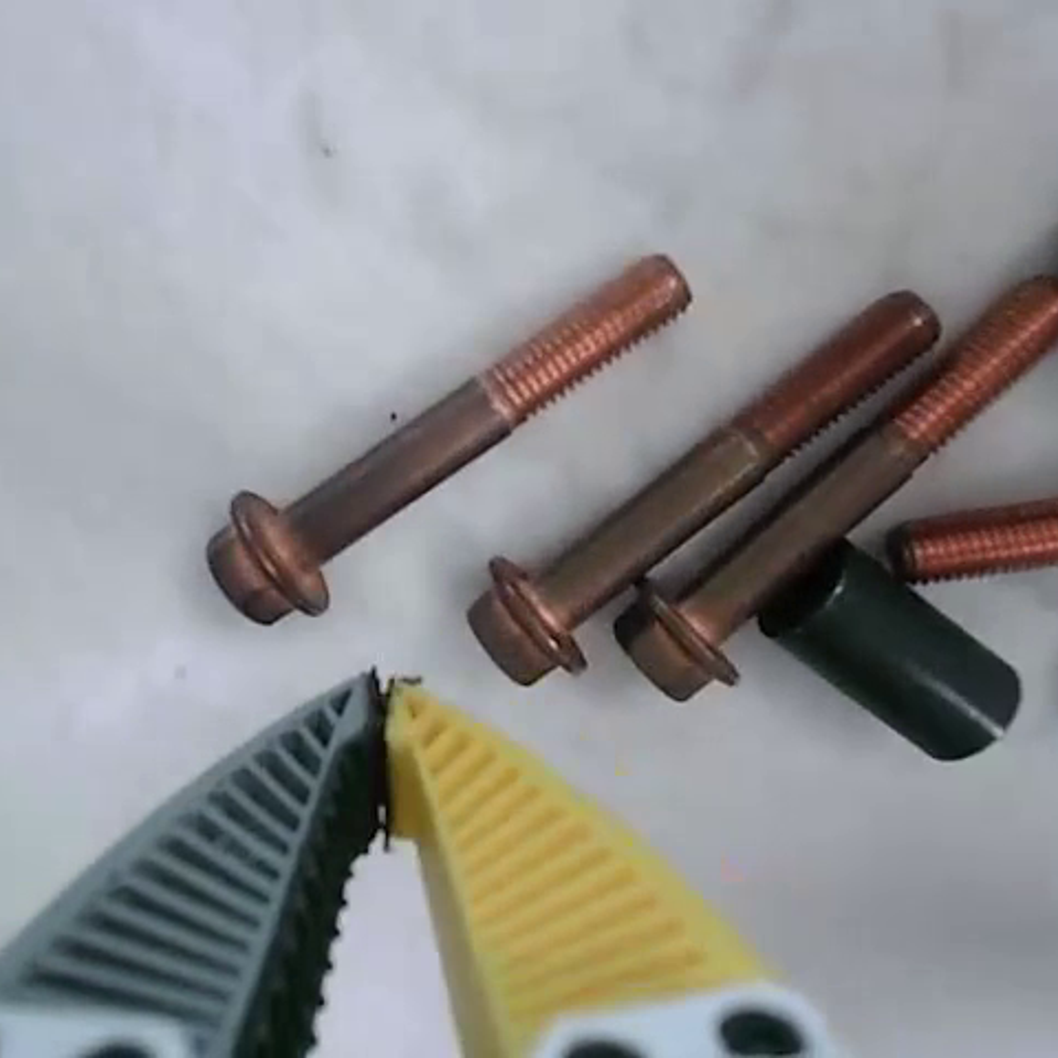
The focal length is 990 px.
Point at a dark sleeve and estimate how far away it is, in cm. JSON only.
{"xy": [891, 653], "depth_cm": 14.5}
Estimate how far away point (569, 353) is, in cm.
14.3
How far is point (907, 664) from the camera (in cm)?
14.5
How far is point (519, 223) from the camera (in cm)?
14.6
